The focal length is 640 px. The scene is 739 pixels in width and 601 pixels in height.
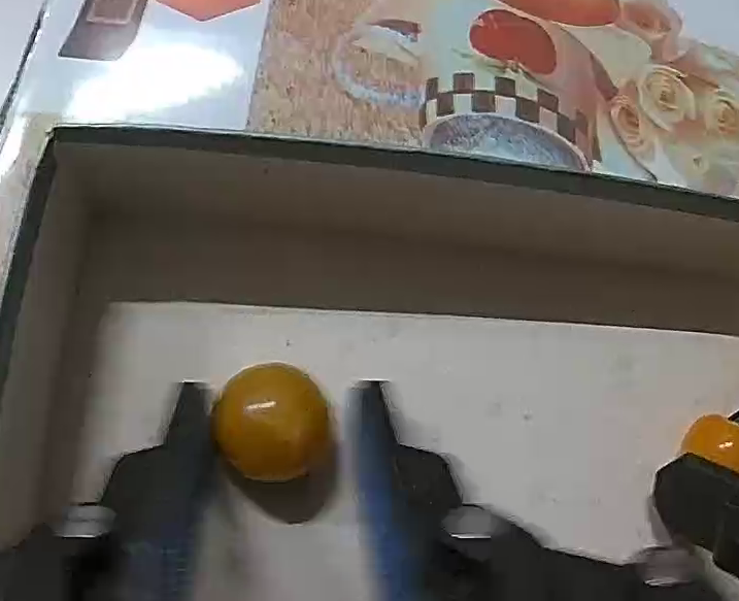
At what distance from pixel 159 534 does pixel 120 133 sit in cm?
7.1

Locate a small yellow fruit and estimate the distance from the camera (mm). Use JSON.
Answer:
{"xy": [720, 446], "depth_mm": 128}

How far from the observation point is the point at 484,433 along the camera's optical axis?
13.6 centimetres

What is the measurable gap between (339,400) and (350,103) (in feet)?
0.242

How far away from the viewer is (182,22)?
0.154m

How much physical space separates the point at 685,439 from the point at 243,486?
103mm

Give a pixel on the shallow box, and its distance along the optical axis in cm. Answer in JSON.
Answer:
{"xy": [442, 178], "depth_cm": 11.9}

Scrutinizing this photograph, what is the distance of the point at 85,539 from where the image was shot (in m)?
0.075

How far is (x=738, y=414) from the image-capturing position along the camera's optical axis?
13.8 cm

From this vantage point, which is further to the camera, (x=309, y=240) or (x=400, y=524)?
(x=309, y=240)

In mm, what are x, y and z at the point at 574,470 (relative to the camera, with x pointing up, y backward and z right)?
(-39, -137, 47)

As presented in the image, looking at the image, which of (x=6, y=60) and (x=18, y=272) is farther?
(x=6, y=60)

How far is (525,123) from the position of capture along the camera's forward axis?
0.530 ft

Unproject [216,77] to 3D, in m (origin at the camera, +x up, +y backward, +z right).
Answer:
(0.056, -0.151, -0.038)

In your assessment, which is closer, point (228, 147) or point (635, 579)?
point (635, 579)

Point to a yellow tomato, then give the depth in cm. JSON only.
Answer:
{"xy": [272, 423], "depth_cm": 11.1}

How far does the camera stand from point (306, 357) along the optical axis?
0.134 metres

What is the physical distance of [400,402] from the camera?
135 mm

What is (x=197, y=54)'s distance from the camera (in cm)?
15.2
